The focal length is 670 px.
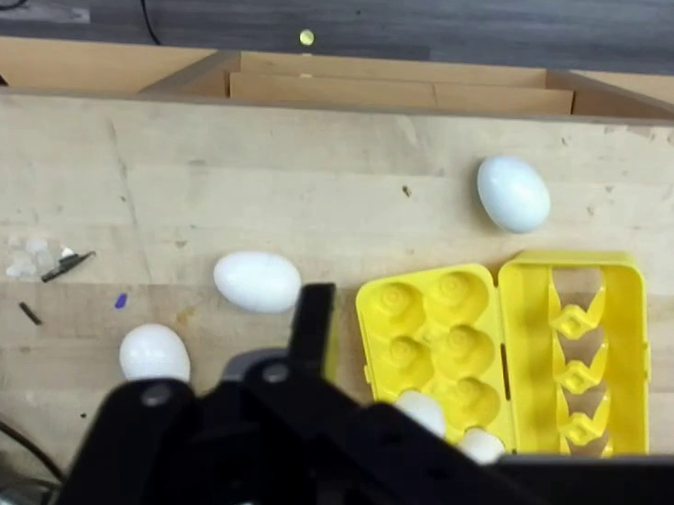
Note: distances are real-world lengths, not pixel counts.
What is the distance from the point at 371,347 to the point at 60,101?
27.7cm

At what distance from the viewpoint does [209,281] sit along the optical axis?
51.9 cm

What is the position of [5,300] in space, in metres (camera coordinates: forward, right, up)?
(0.523, -0.245, -0.035)

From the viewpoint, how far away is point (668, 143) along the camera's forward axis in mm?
489

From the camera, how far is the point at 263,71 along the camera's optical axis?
1.303 metres

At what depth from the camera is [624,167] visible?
0.495 metres

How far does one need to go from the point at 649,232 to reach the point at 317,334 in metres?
0.457

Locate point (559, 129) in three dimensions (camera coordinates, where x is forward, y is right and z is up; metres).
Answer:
(0.484, 0.165, 0.091)

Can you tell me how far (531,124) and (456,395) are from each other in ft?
0.739

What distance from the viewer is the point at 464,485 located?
0.269ft

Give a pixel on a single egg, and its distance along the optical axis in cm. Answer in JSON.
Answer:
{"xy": [513, 194], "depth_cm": 46.5}

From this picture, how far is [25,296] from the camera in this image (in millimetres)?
523

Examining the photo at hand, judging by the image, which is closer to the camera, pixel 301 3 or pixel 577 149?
pixel 577 149

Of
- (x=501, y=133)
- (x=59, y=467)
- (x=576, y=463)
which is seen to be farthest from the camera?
(x=59, y=467)

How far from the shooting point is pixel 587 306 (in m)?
0.516

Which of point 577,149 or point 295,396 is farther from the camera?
point 577,149

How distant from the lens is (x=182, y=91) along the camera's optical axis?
2.736ft

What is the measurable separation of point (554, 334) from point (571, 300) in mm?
30
